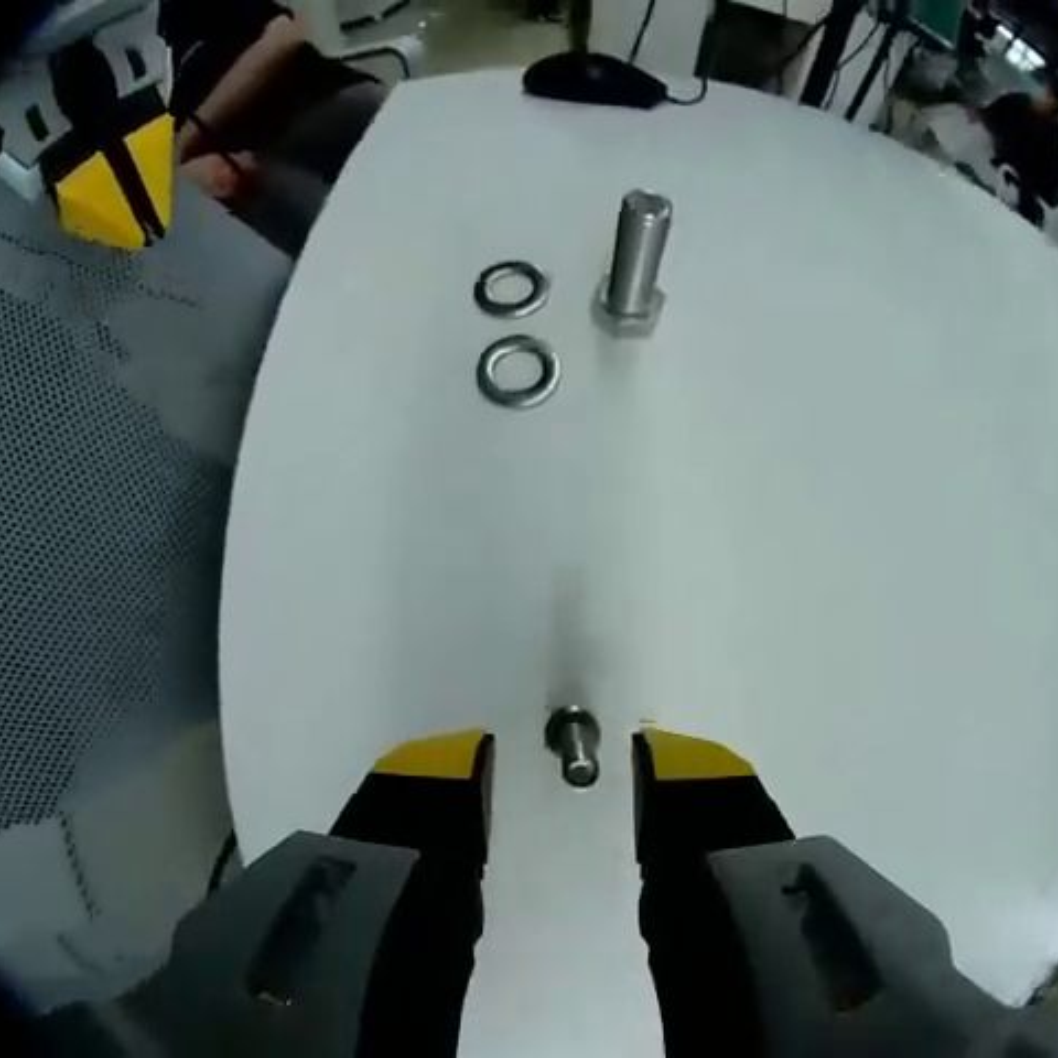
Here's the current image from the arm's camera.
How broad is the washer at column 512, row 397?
36 mm
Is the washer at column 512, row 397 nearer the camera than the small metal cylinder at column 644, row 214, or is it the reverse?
the small metal cylinder
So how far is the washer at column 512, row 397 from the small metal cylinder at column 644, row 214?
94 mm
